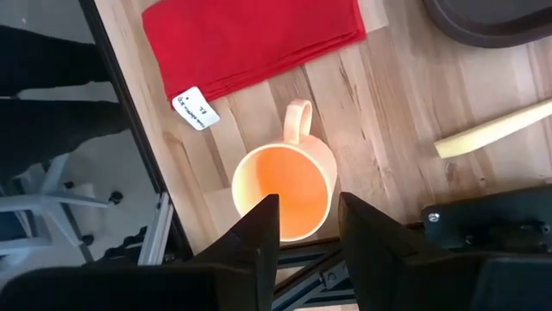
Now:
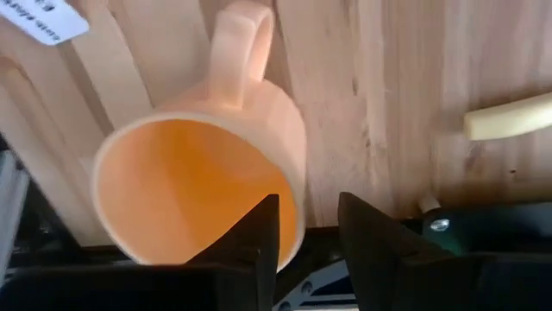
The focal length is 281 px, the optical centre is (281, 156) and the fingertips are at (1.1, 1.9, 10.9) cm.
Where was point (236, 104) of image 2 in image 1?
[296, 141]
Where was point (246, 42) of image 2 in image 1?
[298, 116]
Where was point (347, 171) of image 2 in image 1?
[368, 189]
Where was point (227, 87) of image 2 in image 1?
[291, 134]
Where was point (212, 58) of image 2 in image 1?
[287, 122]
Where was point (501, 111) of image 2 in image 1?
[453, 138]
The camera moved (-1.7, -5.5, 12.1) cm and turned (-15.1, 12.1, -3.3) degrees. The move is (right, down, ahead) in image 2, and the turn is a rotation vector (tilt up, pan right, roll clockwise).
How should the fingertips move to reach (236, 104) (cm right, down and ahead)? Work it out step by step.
In image 1: (296, 141)
Lens distortion: small
Without the rotation = (296, 141) rotated by (15.1, -12.1, 3.3) degrees = (238, 62)
Disparity in y = 62 − 104 = -42 px
Pixels from centre = 62 − 156 = -94 px
Depth = (focal length × move down − pixels from centre × move ahead) / disparity = (281 × (-5.5) − (-94) × 12.1) / (-42) = (-1545.5 − (-1137.4)) / (-42) = -408.1 / (-42) = 9.7 cm
Right of the camera = (x − centre x) × depth / focal length = (236 − 281) × 9.7 / 281 = -1.6 cm
Down from the camera = (y − centre y) × depth / focal length = (104 − 156) × 9.7 / 281 = -1.8 cm
Offset = (right, down, depth) − fingertips = (-1.6, -1.8, 9.7) − (1.1, 1.9, 10.9) = (-2.7, -3.7, -1.2) cm
If I closed now, would that point be between the fingertips? no
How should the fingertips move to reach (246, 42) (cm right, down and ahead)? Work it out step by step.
In image 1: (298, 116)
Lens distortion: small
Without the rotation = (298, 116) rotated by (15.1, -12.1, 3.3) degrees = (242, 34)
Disparity in y = 34 − 42 = -8 px, too small to triangulate
Depth by eye ≈ 9.4 cm
Right of the camera = (x − centre x) × depth / focal length = (246 − 281) × 9.4 / 281 = -1.2 cm
Down from the camera = (y − centre y) × depth / focal length = (42 − 156) × 9.4 / 281 = -3.8 cm
Offset = (right, down, depth) − fingertips = (-1.2, -3.8, 9.4) − (1.1, 1.9, 10.9) = (-2.3, -5.7, -1.5) cm
If I closed now, would that point be between the fingertips? no
